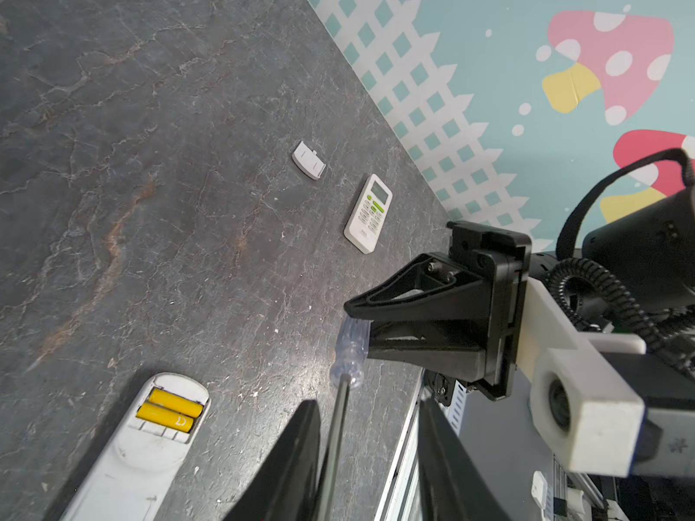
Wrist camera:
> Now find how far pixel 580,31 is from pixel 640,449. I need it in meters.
It's about 0.574 meters.
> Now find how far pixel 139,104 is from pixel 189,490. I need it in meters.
It's about 0.352 meters.
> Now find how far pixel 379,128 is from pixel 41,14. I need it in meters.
It's about 0.464 meters.
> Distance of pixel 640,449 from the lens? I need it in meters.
Maybe 0.093 meters.
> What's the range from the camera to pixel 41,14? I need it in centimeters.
28.3 centimeters.
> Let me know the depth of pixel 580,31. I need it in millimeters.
Around 418 millimeters.
